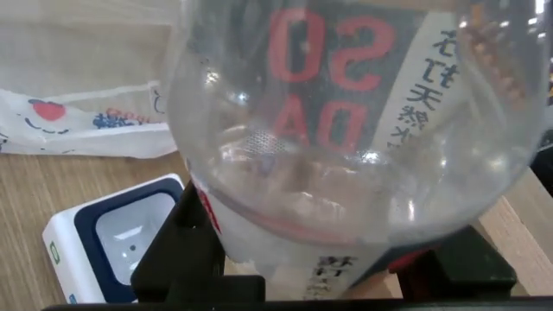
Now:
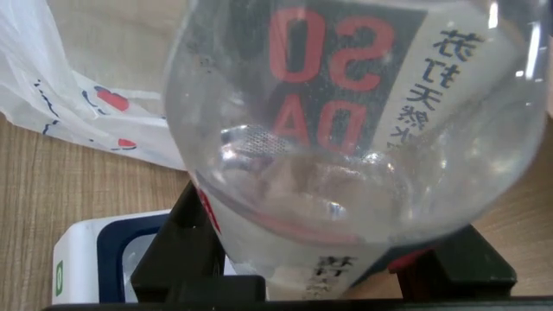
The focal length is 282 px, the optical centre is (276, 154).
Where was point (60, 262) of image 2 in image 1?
[51, 242]
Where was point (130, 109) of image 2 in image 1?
[68, 113]
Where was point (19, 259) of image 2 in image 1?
[18, 248]
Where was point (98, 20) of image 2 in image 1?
[6, 30]
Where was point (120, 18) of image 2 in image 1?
[28, 23]
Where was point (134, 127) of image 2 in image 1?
[77, 140]
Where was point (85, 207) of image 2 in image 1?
[56, 201]
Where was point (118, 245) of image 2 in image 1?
[91, 221]
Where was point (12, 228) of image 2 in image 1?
[3, 228]
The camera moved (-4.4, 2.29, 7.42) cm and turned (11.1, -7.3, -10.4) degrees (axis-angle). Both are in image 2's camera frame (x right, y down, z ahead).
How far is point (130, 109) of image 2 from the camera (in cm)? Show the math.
Match in image 1: (68, 113)
Lens distortion: small
Corrected for the turn = (68, 113) rotated by (-11.1, 7.3, 10.4) degrees = (127, 138)
Disparity in y = 138 - 109 = 29 px
Pixels from centre = 138 - 154 = -16 px
Depth = (focal length * move down - pixels from centre * move ahead) / disparity = (282 * 2.29 - (-16) * 7.42) / 29 = (645.78 - (-118.72)) / 29 = 764.5 / 29 = 26.4 cm
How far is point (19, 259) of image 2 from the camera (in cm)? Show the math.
Match in image 1: (18, 248)
Lens distortion: small
Corrected for the turn = (18, 248) rotated by (-11.1, 7.3, 10.4) degrees = (47, 254)
Disparity in x = 47 - 19 = 28 px
Pixels from centre = 47 - 276 = -229 px
Depth = (focal length * move right - pixels from centre * move ahead) / disparity = (282 * (-4.4) - (-229) * 7.42) / 28 = (-1240.8 - (-1699.18)) / 28 = 458.38 / 28 = 16.4 cm
